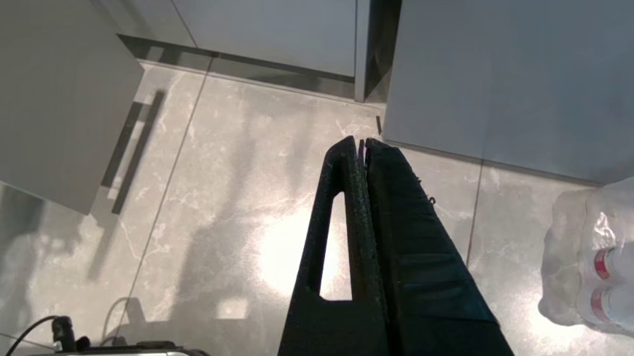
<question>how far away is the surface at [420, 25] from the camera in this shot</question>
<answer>about 57 cm</answer>
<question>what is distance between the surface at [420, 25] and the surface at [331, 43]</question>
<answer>about 25 cm</answer>
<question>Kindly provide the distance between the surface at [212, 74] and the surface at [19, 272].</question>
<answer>about 55 cm</answer>
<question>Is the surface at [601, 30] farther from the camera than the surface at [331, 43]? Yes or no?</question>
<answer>no</answer>
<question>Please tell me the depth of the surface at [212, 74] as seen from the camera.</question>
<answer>about 100 cm</answer>
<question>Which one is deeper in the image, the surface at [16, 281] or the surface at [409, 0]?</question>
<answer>the surface at [16, 281]</answer>
